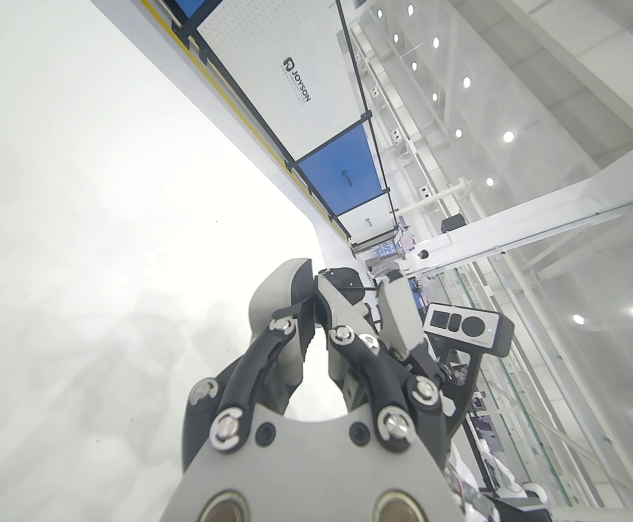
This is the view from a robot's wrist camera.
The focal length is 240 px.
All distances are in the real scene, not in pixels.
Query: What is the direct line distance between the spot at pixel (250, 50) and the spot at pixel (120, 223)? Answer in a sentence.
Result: Going straight from the spot at pixel (250, 50) to the spot at pixel (120, 223) covers 2.12 metres.
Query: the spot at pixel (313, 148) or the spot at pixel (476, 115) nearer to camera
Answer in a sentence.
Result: The spot at pixel (313, 148) and the spot at pixel (476, 115) differ in depth, and the closer of them is the spot at pixel (313, 148).
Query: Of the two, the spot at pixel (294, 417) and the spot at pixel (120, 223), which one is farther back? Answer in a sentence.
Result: Ranking the spot at pixel (294, 417) and the spot at pixel (120, 223) by depth, the farther comes out as the spot at pixel (294, 417).
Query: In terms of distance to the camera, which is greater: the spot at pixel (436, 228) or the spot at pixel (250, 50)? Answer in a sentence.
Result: Of the spot at pixel (436, 228) and the spot at pixel (250, 50), the more distant from the viewpoint is the spot at pixel (436, 228).
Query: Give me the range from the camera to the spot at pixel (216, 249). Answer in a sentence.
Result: The distance between the lens and the spot at pixel (216, 249) is 0.30 metres.
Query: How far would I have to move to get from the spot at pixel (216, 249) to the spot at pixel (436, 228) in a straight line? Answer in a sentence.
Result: The 3D distance between the spot at pixel (216, 249) and the spot at pixel (436, 228) comes to 4.73 metres.
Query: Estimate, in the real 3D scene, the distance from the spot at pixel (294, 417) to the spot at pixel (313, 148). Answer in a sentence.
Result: distance from the spot at pixel (294, 417) to the spot at pixel (313, 148) is roughly 2.54 metres
